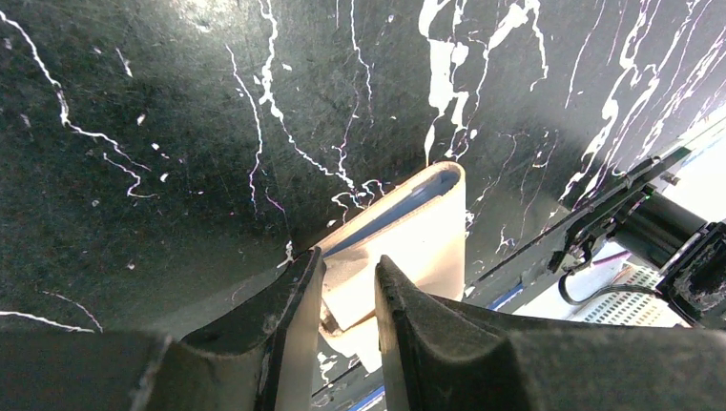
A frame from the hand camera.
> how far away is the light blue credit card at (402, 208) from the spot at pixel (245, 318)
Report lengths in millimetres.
Around 90 millimetres
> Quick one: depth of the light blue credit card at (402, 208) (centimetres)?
Around 16.2 centimetres
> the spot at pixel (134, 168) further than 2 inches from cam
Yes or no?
Yes
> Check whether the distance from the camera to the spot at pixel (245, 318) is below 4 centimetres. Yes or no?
No
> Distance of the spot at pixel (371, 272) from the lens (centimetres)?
Around 16.4 centimetres
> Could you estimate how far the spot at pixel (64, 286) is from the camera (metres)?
Around 0.102 metres
